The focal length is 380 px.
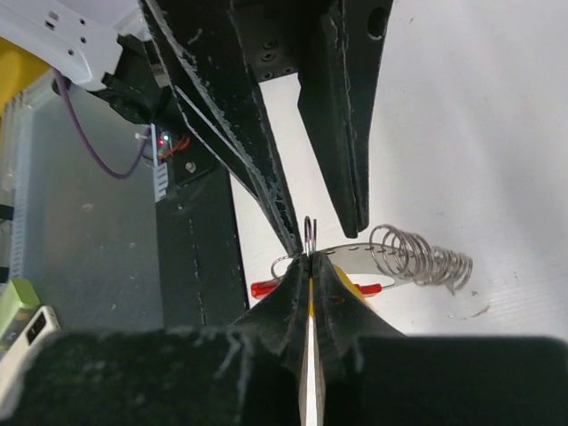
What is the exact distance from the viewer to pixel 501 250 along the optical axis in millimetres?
318

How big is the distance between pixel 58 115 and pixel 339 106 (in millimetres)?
823

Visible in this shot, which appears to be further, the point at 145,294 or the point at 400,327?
the point at 145,294

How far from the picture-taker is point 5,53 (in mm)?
2315

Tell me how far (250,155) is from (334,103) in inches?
1.34

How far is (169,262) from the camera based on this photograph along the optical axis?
524mm

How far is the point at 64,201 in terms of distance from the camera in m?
0.700

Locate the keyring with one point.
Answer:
(311,232)

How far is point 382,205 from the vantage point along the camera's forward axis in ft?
1.269

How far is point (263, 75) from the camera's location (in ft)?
0.568

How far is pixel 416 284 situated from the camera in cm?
34.9

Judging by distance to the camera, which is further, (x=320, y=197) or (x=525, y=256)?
(x=320, y=197)

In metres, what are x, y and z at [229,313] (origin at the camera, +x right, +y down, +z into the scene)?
(-0.063, 0.117, 0.451)

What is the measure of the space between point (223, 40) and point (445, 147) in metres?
0.314

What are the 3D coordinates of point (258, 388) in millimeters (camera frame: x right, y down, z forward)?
(-2, 17, 37)

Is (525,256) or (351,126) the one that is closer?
(351,126)

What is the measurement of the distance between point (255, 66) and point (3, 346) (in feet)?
2.387

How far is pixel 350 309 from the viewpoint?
8.8 cm
